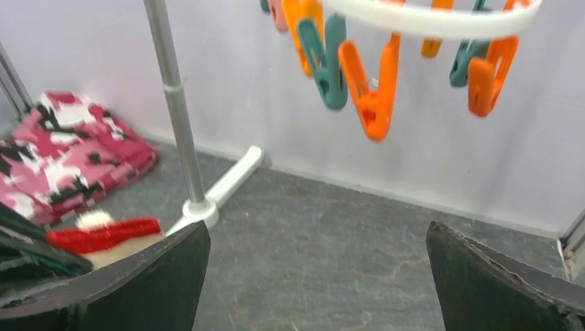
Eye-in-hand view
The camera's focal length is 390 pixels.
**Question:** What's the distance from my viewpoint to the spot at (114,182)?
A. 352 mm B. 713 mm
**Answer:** B. 713 mm

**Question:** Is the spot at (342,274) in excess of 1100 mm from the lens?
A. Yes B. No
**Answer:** B. No

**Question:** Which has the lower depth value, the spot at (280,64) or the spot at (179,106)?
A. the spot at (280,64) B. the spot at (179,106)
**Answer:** B. the spot at (179,106)

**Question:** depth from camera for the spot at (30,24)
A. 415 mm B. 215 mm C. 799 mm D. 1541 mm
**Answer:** C. 799 mm

